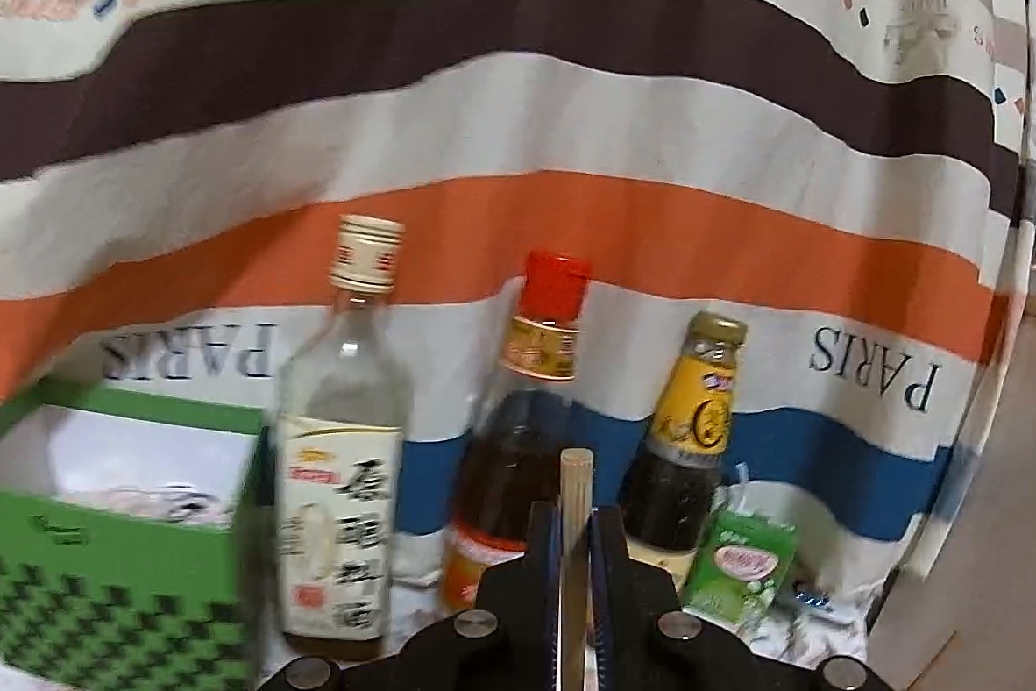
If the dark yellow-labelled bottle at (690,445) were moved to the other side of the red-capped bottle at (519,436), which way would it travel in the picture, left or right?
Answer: Left
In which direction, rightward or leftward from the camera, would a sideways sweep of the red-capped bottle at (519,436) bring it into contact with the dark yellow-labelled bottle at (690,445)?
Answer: Rightward
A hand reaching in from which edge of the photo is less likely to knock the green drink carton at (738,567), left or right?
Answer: Left
